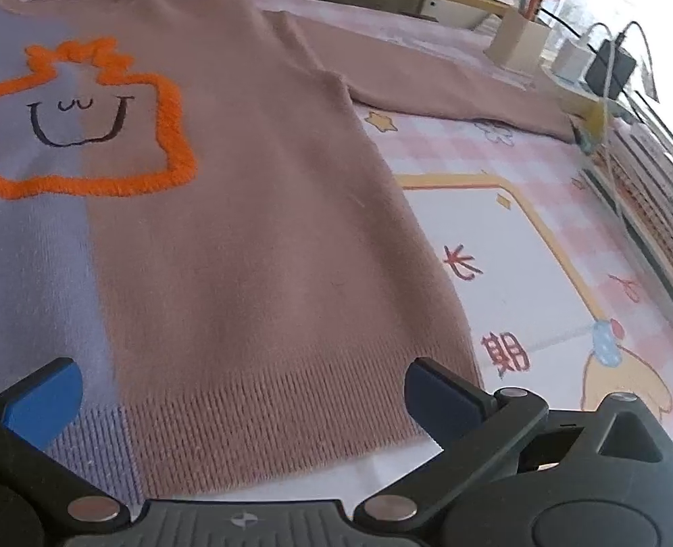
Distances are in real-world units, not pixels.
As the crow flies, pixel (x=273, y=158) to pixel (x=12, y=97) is 0.175 m.
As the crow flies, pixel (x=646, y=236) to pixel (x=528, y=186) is 0.122 m.
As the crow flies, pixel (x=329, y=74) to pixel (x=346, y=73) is 0.043 m.
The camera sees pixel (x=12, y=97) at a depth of 0.258 m.
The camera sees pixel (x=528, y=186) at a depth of 0.388 m.
